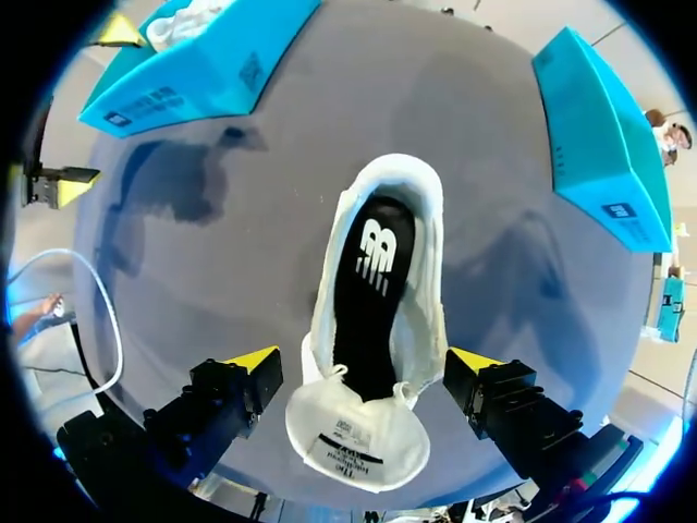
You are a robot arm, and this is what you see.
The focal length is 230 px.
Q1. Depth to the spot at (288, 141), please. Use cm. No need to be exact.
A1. It's roughly 21 centimetres from the lens.

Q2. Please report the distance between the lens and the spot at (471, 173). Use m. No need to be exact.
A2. Somewhere near 0.22 metres.

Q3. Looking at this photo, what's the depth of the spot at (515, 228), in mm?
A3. The spot at (515, 228) sits about 229 millimetres away.

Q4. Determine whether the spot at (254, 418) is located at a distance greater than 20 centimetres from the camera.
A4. No.

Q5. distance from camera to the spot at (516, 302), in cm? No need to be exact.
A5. Approximately 24 centimetres.

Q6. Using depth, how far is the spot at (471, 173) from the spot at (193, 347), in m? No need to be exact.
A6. Best guess: 0.40 metres.

